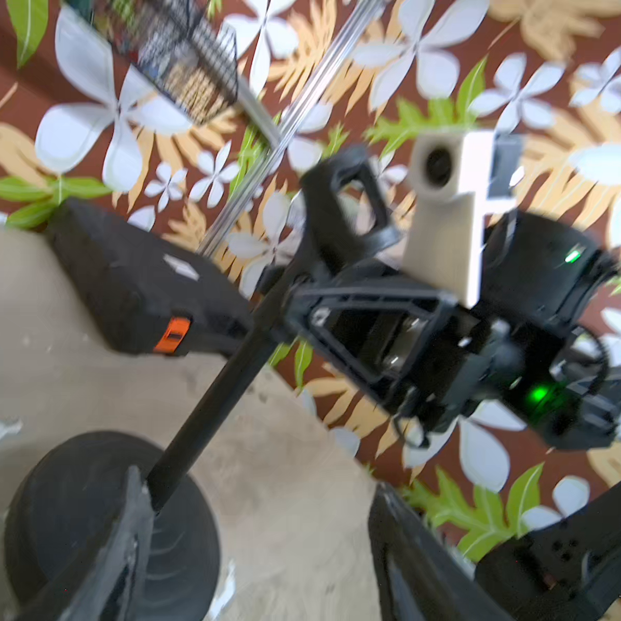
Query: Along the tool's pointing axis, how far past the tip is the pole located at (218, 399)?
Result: 7.6 centimeters along the approach axis.
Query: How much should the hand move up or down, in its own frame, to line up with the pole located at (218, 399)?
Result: Go 3.2 centimeters down.
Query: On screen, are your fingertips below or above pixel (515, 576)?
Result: In the photo, the fingertips are above pixel (515, 576).
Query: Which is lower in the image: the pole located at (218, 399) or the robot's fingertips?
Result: The robot's fingertips are lower in the image.
